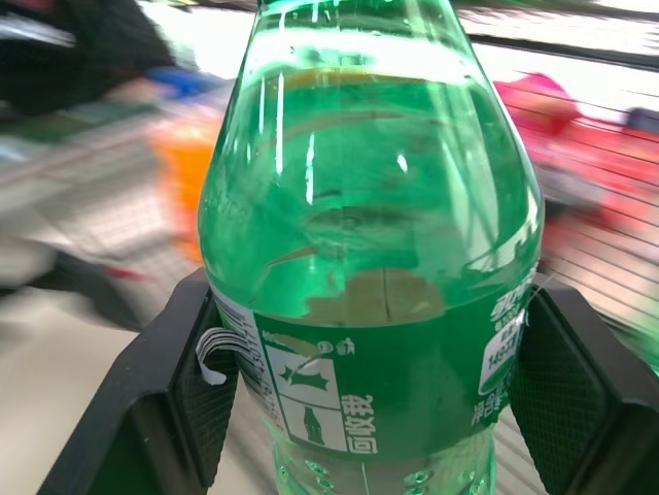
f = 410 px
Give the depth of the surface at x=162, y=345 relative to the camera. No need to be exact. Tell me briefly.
Depth: 6 cm.
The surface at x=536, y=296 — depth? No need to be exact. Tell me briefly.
7 cm from the camera.
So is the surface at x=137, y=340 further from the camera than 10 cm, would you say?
No.
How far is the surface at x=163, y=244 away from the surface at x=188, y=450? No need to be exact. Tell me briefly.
Around 36 cm.
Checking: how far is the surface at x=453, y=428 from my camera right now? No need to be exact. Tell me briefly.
Close to 7 cm.
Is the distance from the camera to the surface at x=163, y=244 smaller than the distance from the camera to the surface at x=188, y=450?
No.
